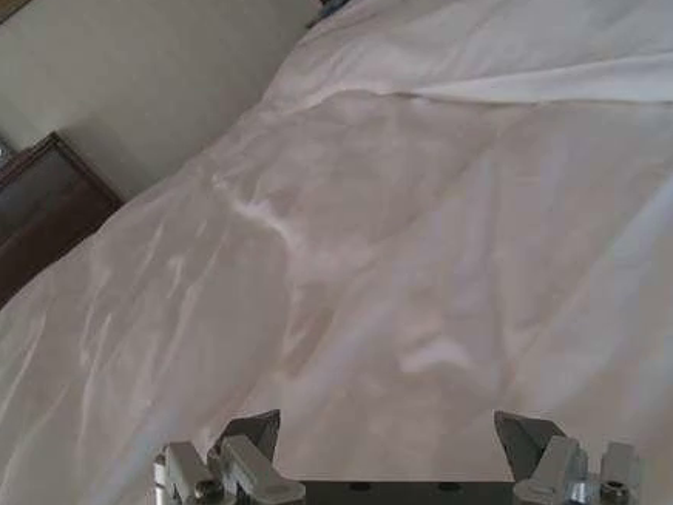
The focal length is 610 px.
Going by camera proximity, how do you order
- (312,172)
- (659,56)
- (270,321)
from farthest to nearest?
(312,172), (270,321), (659,56)

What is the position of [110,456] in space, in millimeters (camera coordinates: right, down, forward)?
(-186, 168, 494)

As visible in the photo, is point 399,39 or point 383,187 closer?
point 383,187

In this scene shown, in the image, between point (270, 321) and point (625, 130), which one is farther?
point (270, 321)

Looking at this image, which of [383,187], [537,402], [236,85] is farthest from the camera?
[236,85]

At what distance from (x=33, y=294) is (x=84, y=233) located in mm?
1633

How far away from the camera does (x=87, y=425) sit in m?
0.57

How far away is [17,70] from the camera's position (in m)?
3.05

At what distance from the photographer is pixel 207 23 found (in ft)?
10.87

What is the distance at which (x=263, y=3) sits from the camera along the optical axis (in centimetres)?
339.1

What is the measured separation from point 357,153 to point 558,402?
0.44m

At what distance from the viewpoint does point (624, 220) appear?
323mm

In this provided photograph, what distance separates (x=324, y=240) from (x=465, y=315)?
231mm

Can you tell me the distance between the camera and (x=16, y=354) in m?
0.95

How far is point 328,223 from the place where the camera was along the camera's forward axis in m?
0.58

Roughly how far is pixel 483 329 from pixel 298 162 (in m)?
0.50

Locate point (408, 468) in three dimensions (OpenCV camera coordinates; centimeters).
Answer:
(3.6, 10.9, 29.6)

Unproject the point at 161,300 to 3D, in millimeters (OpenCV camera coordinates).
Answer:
(-204, 57, 712)

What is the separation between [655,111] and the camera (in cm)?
38.2

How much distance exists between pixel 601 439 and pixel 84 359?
644mm

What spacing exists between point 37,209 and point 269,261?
246.9cm

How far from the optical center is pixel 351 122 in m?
0.77

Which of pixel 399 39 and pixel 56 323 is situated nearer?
pixel 399 39
